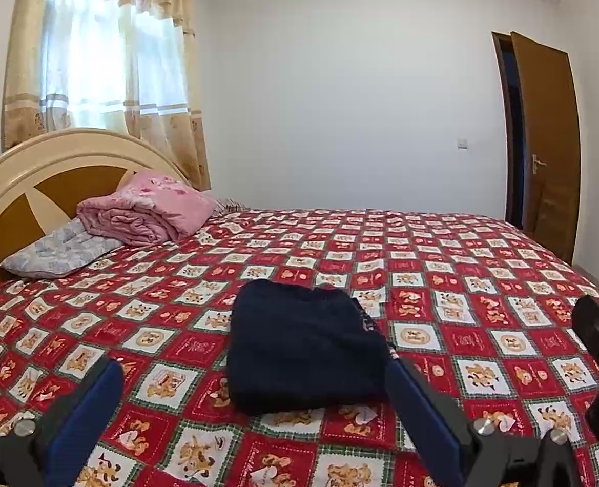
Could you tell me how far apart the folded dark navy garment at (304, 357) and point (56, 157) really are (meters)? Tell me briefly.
Close to 1.272 metres.
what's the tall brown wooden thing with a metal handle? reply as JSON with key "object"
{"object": "door"}
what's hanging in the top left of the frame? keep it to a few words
window curtains
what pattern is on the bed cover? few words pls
red and white checks with cartoon animals
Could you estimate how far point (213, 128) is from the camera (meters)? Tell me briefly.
About 2.409 metres.
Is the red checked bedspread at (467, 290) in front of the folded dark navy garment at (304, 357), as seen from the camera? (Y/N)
N
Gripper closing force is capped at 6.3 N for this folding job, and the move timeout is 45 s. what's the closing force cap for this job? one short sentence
The gripper closing force is capped at 6.3 N.
